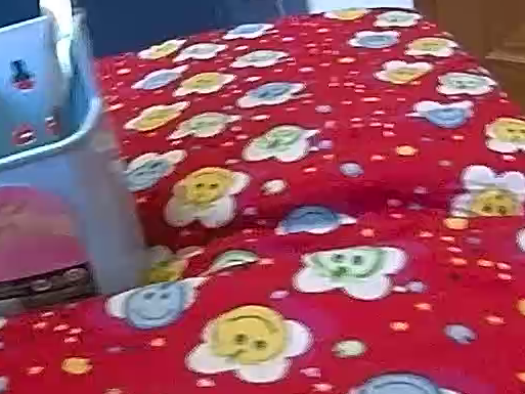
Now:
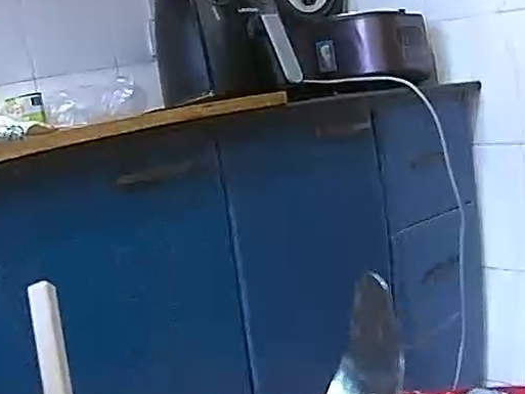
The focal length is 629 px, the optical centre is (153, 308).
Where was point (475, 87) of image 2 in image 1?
out of view
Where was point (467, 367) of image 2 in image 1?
hidden
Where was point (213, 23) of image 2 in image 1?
out of view
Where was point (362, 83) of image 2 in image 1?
out of view
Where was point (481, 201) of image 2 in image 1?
out of view
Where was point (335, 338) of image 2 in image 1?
hidden
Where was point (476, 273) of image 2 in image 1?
out of view
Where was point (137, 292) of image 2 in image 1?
out of view
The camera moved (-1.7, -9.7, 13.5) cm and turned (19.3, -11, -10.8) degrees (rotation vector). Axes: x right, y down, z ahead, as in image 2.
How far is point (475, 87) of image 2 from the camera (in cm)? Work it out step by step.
Same point in image 1: out of view, so can't triangulate
Depth ≈ 121.3 cm
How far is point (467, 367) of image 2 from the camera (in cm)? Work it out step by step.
Same point in image 1: hidden, so can't triangulate
Depth ≈ 137.1 cm
